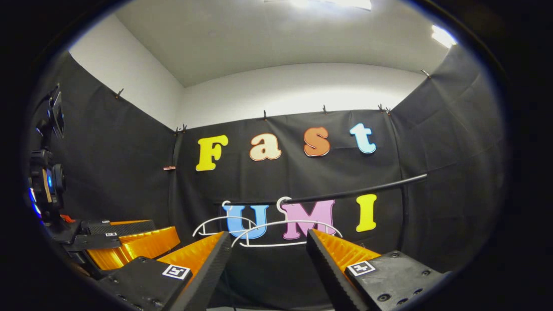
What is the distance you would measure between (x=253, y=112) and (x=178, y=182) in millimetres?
1154

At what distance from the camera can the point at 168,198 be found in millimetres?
1020

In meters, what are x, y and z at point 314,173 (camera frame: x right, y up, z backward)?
(0.264, -0.140, -1.076)

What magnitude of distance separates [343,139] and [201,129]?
1.192 m

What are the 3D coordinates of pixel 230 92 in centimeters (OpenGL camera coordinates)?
(-60.1, 96.2, -191.9)

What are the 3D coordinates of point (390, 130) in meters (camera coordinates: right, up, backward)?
(1.009, 0.249, -1.131)

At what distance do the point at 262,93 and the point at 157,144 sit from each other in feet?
4.467

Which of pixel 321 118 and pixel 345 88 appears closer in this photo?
pixel 321 118

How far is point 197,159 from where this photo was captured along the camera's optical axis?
118.6cm

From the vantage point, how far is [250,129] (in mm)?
1261

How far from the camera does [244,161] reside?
115.9cm

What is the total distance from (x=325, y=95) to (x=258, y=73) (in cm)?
102.9

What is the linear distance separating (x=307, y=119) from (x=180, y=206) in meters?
1.308

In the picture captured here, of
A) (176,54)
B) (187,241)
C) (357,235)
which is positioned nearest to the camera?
(357,235)

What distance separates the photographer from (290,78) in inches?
74.93

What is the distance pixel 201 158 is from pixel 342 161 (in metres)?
1.086

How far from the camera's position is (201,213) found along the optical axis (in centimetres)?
102.9

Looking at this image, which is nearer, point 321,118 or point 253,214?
point 253,214

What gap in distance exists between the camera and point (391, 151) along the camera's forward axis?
105.6 centimetres

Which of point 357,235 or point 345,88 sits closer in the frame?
point 357,235

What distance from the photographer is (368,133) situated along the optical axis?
3.750ft

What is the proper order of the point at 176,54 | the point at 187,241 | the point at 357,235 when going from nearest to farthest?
the point at 357,235 < the point at 187,241 < the point at 176,54

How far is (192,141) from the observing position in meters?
1.253
